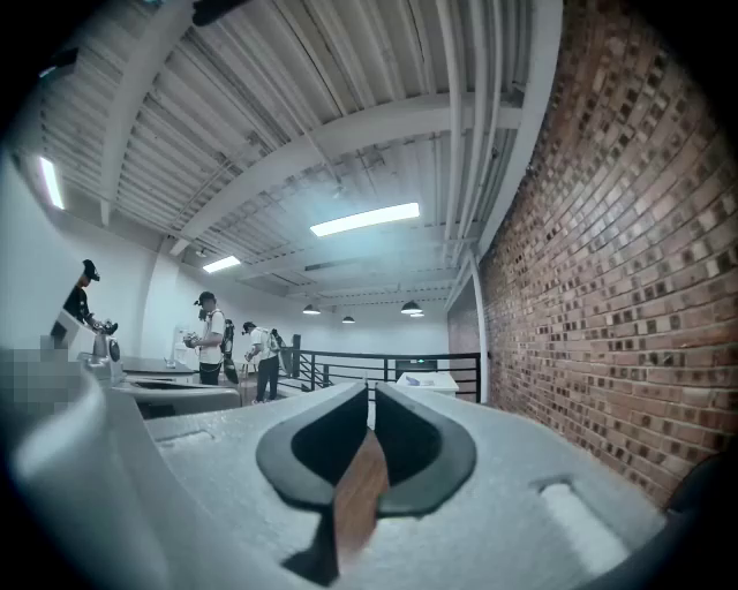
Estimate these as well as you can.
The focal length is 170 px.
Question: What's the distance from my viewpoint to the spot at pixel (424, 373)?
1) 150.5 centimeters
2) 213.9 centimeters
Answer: 2

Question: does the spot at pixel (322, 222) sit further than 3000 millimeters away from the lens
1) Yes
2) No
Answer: 2

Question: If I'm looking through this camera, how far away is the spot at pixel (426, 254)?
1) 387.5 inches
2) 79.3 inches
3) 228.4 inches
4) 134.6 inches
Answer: 4

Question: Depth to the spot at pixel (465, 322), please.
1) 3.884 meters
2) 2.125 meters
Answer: 1

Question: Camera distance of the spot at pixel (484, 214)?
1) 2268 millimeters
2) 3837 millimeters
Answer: 1

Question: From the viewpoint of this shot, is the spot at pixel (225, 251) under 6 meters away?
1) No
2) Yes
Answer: 2

